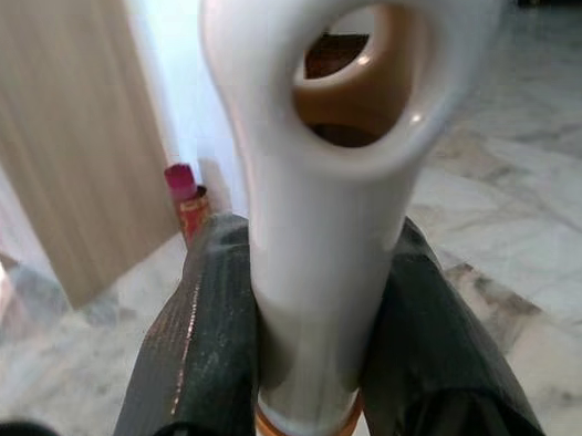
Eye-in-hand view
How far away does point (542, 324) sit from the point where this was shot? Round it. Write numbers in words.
forty-one inches
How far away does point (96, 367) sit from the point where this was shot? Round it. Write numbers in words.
forty-one inches
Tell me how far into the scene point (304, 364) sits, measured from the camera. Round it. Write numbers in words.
three inches
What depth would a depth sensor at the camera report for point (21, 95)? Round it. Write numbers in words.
thirty-eight inches
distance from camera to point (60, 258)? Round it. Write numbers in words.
forty-five inches
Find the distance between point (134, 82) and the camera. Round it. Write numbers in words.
forty-seven inches
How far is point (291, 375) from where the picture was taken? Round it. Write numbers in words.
three inches
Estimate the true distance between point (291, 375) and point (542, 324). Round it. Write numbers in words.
forty-five inches
